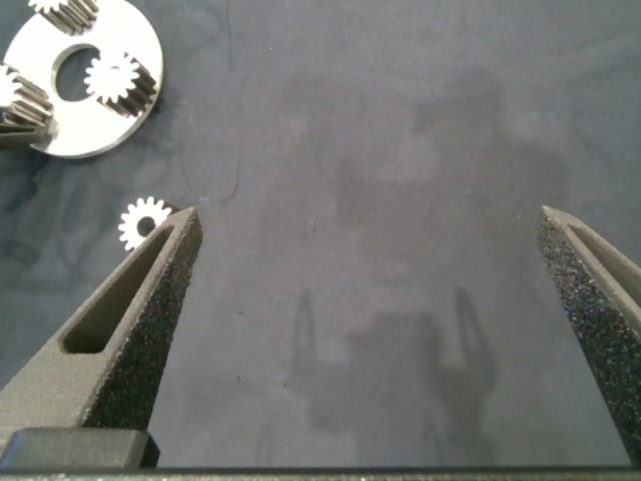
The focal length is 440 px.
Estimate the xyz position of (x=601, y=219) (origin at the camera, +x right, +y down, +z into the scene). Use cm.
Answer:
(18.3, -1.3, 27.7)

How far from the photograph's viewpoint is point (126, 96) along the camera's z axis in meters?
0.313

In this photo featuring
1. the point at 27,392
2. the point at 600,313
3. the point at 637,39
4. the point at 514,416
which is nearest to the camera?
the point at 27,392

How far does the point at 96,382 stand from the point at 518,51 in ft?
1.085

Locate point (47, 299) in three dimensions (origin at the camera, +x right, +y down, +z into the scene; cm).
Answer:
(-20.9, 4.6, 33.3)

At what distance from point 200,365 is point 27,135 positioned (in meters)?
0.211

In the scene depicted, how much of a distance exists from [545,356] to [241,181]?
0.780 feet

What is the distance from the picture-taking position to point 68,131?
343mm

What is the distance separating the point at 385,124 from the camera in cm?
31.0

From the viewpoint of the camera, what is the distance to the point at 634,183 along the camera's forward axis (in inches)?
10.90

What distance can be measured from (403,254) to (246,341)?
124 millimetres

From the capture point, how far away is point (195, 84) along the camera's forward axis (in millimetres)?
340

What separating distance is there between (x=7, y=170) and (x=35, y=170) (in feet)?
0.087

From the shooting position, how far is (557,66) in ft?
0.972

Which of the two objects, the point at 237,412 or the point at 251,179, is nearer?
the point at 237,412

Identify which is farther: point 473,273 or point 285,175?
point 285,175

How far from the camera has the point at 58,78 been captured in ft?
1.185

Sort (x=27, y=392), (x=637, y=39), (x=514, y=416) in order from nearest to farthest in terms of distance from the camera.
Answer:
(x=27, y=392) → (x=514, y=416) → (x=637, y=39)

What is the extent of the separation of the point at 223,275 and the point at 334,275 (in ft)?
0.263

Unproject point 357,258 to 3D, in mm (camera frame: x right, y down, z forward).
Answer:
(25, 12, 299)

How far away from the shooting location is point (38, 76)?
35.5 centimetres

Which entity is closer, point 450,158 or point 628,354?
point 628,354

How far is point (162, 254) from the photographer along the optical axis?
0.103 m
